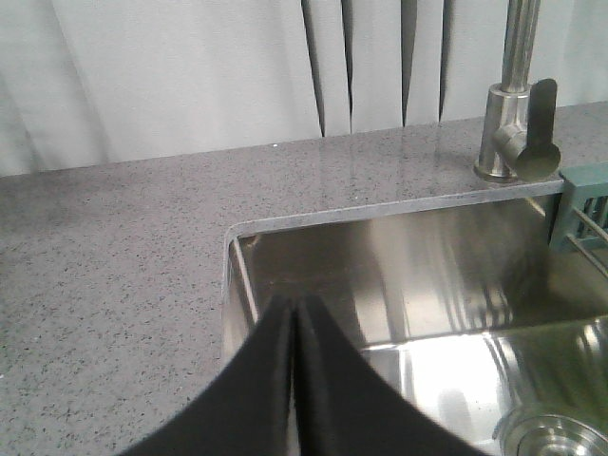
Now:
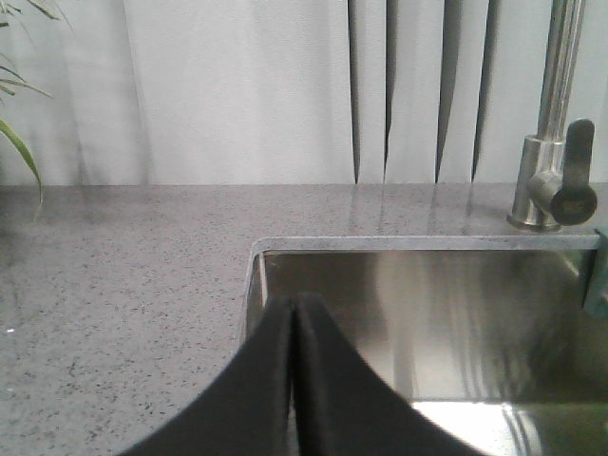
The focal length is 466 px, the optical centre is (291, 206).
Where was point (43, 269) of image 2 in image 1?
[18, 293]
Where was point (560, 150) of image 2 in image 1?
[524, 103]
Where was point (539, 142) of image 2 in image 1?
[503, 97]
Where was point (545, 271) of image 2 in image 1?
[512, 220]
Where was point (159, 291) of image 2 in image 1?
[138, 307]
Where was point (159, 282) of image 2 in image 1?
[136, 295]
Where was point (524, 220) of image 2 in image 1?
[491, 172]
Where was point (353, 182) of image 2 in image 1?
[320, 136]
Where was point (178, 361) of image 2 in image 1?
[166, 392]
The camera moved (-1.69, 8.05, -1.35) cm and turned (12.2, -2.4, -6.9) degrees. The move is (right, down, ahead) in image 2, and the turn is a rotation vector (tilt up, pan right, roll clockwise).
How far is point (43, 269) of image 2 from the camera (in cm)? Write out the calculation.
In image 1: (18, 293)
Lens distortion: small
With the camera's turn undone = (18, 293) rotated by (-12.2, 2.4, 6.9) degrees = (14, 363)
Parallax in y = 363 - 269 = 94 px
Pixels from centre = 363 - 206 = 157 px
Depth = (focal length * move down - pixels from centre * move ahead) / parallax = (466 * 8.05 - 157 * (-1.35)) / 94 = (3751.3 - (-211.95)) / 94 = 3963.25 / 94 = 42.2 cm
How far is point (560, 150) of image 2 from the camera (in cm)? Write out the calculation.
In image 1: (524, 103)
Lens distortion: small
With the camera's turn undone = (524, 103) rotated by (-12.2, 2.4, 6.9) degrees = (549, 232)
Parallax in y = 232 - 150 = 82 px
Pixels from centre = 232 - 206 = 26 px
Depth = (focal length * move down - pixels from centre * move ahead) / parallax = (466 * 8.05 - 26 * (-1.35)) / 82 = (3751.3 - (-35.1)) / 82 = 3786.4 / 82 = 46.2 cm
